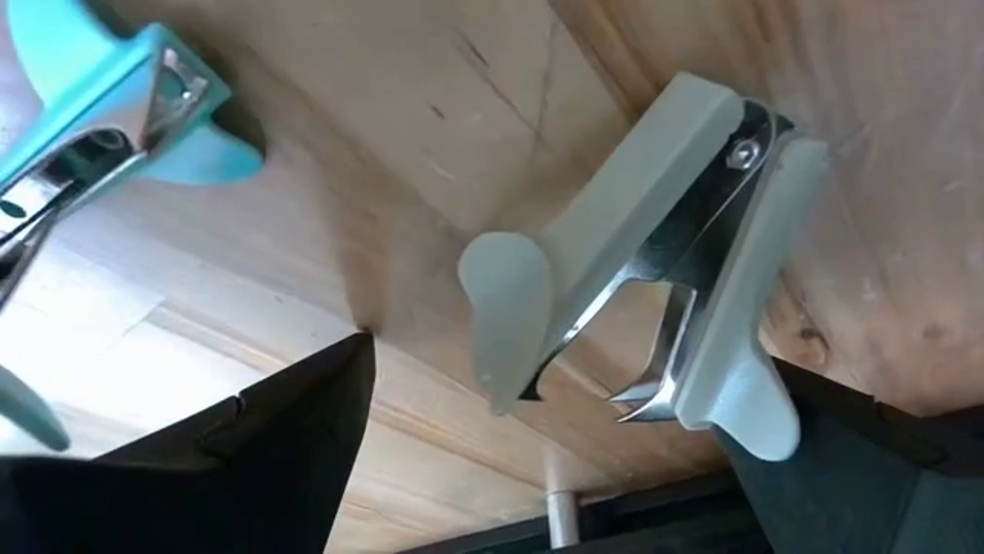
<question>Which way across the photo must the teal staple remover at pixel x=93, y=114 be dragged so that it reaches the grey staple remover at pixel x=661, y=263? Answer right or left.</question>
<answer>right</answer>
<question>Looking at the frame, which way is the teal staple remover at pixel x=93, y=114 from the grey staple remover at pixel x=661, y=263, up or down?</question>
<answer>up</answer>
